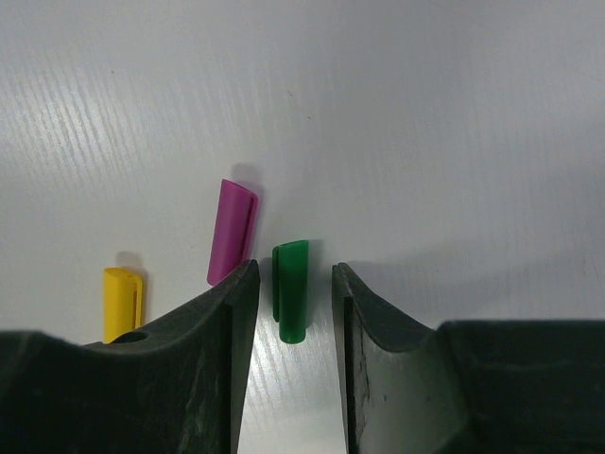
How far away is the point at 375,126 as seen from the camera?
0.140 m

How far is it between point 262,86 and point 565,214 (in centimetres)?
12.6

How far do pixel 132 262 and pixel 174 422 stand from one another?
0.105 metres

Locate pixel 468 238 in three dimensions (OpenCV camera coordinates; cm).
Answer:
(6.2, 0.6, 14.6)

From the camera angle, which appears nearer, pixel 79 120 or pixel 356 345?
pixel 356 345

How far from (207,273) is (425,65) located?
4.57 inches

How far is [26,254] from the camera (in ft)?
0.516

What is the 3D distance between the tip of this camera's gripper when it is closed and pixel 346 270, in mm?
25

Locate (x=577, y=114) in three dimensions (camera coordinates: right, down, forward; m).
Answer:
(0.099, -0.040, 0.135)

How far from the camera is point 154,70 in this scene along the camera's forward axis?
5.56 inches

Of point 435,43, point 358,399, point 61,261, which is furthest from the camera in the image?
point 61,261

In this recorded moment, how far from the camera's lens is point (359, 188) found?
14.5 centimetres

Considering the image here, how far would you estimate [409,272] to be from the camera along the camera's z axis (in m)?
0.149

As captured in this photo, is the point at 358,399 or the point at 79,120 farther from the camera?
the point at 79,120

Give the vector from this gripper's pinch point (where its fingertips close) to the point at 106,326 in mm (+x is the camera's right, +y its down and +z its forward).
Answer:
(-82, 26, 5)

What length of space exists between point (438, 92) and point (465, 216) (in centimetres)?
4.8

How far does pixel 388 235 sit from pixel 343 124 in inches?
1.83

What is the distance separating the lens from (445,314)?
0.151 m

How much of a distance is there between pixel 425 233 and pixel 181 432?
11.0 centimetres

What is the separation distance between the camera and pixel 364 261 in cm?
15.0

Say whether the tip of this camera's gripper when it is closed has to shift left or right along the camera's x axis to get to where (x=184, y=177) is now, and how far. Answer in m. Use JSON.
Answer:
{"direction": "left", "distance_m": 0.047}

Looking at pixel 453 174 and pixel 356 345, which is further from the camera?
pixel 453 174

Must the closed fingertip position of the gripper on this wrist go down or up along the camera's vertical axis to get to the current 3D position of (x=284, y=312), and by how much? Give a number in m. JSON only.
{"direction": "down", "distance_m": 0.018}

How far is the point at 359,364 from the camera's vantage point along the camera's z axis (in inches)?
2.95

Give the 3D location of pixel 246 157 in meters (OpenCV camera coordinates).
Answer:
(-0.025, -0.026, 0.145)

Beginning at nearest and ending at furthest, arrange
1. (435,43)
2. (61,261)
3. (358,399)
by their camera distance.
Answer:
(358,399) < (435,43) < (61,261)

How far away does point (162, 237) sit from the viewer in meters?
0.153
